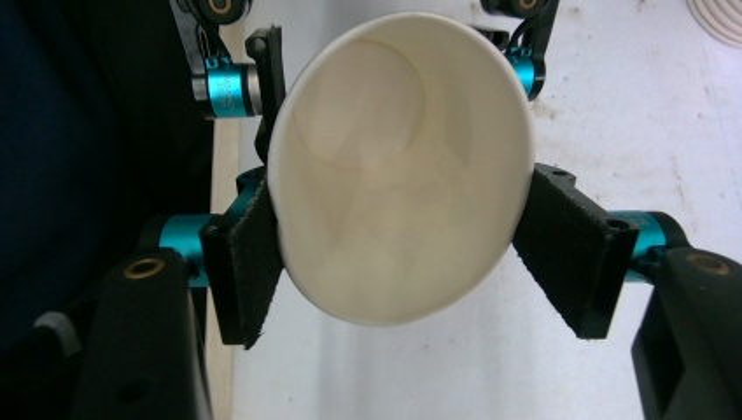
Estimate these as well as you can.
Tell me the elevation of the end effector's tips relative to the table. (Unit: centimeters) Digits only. 9.1
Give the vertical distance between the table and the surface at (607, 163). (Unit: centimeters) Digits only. 0.0
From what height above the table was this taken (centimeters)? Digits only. 20.1
